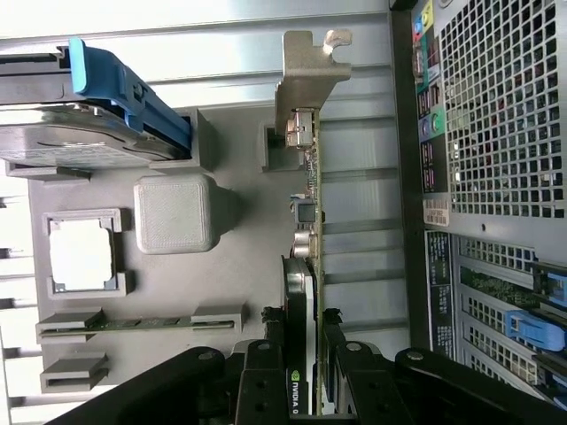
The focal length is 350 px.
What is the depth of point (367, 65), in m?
0.266
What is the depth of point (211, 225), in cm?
12.8
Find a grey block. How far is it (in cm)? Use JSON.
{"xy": [77, 371], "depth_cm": 24.5}
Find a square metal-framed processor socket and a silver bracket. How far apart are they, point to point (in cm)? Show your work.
Square metal-framed processor socket: pixel (85, 272), depth: about 25.0 cm
Silver bracket: pixel (312, 74), depth: about 11.2 cm
Difference in the image plane: about 17.4 cm
Depth difference = 25.0 - 11.2 = 13.8 cm
Total distance = sqrt(difference in the image plane^2 + depth difference^2) = sqrt(17.4^2 + 13.8^2) = 22.2 cm
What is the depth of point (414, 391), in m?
0.094
